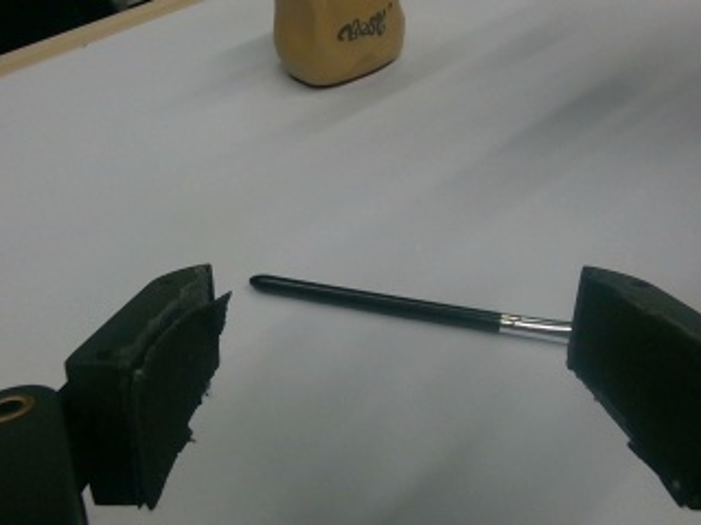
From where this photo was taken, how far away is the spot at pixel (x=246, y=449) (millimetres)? 166
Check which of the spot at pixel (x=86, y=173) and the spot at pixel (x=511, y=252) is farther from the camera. spot at pixel (x=86, y=173)
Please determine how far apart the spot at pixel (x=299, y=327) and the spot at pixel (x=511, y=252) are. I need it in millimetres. 99
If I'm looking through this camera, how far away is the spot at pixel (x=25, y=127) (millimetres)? 300
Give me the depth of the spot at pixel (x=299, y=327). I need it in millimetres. 195
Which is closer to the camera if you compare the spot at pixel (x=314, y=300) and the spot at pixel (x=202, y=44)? spot at pixel (x=314, y=300)
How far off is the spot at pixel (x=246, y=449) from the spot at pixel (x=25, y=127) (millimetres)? 264
